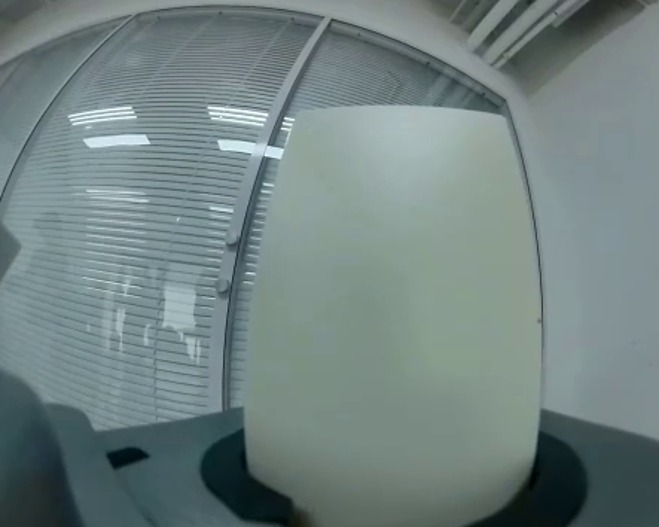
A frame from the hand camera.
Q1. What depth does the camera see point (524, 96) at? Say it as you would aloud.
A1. ninety-eight centimetres

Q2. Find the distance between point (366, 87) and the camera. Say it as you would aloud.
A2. seventy-five centimetres

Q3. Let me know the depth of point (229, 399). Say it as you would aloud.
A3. forty-seven centimetres

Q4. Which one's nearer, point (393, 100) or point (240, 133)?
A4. point (240, 133)

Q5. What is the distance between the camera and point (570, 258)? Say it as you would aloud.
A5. sixty-three centimetres

